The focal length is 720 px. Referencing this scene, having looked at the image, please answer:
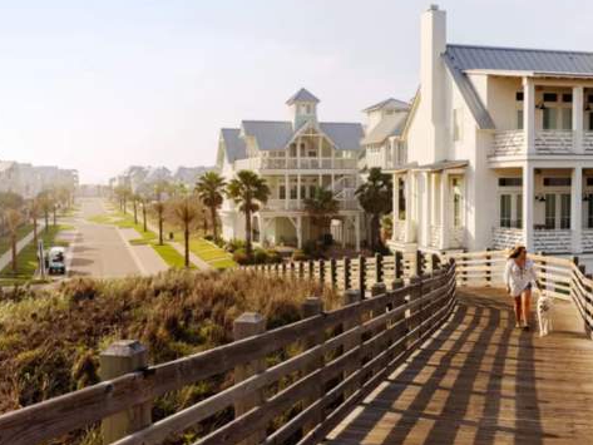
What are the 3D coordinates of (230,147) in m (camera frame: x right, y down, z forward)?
(-6.35, -7.21, 69.49)

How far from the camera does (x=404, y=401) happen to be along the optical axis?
8032 millimetres

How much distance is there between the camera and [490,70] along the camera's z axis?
95.4ft

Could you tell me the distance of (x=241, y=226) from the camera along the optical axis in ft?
208

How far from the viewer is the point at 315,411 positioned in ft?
21.4

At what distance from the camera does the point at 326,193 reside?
2195 inches

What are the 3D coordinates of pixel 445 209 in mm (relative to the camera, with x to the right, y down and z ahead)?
(6513, -549, 31161)

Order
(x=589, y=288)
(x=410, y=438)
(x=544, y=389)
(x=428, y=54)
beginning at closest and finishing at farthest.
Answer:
(x=410, y=438) → (x=544, y=389) → (x=589, y=288) → (x=428, y=54)

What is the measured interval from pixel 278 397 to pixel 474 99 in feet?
86.0

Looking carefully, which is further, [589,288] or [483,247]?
[483,247]

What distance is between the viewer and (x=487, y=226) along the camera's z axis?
29749 mm

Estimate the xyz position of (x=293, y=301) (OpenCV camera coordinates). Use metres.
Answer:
(-0.06, 1.84, 16.76)

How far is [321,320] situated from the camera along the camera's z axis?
6802 mm

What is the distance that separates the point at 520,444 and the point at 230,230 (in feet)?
195

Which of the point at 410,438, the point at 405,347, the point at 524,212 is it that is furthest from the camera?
the point at 524,212

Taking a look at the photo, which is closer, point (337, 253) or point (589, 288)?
point (589, 288)

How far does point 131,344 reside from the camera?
394cm

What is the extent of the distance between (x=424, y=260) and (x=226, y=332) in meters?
11.0

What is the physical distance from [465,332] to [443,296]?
1705mm

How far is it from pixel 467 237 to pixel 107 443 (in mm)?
27646

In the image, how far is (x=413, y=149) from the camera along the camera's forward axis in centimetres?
3612

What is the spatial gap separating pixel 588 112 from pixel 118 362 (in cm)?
2989

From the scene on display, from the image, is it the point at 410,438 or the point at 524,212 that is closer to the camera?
the point at 410,438
